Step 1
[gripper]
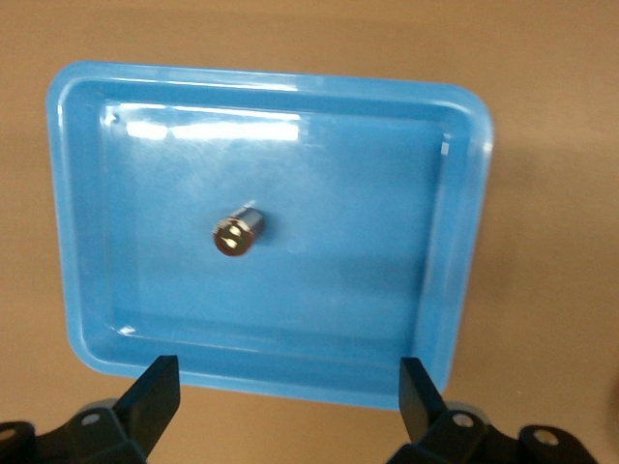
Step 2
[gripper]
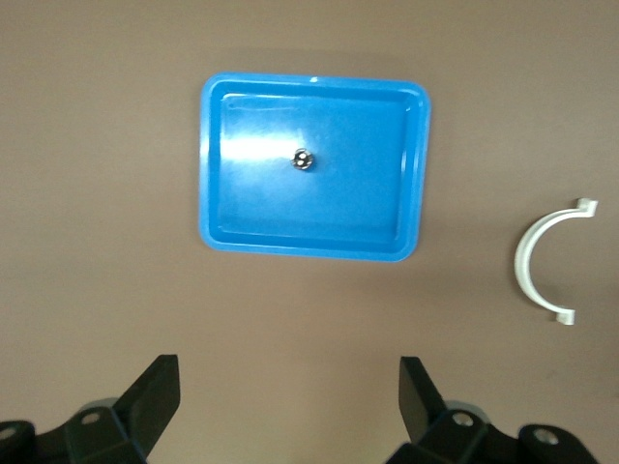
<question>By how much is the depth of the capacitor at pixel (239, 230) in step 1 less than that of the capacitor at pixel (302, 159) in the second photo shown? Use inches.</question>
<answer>10.3 inches.</answer>
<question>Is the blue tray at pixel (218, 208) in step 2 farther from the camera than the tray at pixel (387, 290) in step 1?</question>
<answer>Yes.</answer>
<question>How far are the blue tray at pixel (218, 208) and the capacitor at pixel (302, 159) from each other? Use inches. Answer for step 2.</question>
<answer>6.4 inches.</answer>
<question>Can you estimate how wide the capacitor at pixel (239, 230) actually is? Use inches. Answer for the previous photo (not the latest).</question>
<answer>1.1 inches.</answer>
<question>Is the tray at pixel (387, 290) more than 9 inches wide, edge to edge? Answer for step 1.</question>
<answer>Yes.</answer>
